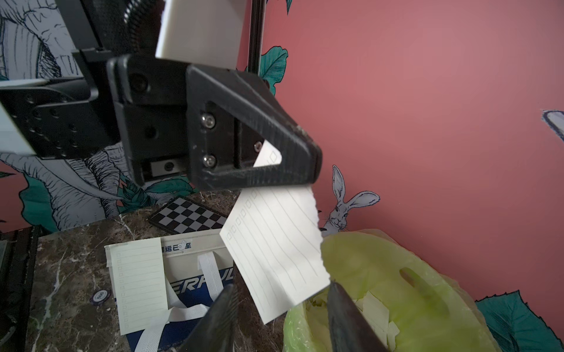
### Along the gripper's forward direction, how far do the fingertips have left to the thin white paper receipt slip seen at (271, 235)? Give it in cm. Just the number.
2

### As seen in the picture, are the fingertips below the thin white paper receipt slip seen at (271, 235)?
yes

